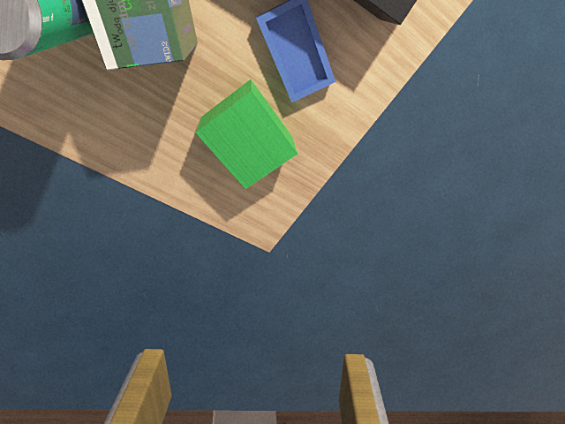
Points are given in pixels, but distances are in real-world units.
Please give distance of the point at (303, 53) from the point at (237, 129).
9.2 centimetres

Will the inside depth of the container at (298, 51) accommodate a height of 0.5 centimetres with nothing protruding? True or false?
True

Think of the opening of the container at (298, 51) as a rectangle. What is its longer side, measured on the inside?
6.5 centimetres

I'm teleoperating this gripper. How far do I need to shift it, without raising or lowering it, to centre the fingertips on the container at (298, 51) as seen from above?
8.3 centimetres

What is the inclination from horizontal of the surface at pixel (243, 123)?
0 degrees

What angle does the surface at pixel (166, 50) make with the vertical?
90 degrees

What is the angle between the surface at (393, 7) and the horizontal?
0 degrees

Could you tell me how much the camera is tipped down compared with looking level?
57 degrees

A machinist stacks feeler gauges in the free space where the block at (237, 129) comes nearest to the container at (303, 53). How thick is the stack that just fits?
2.0 centimetres

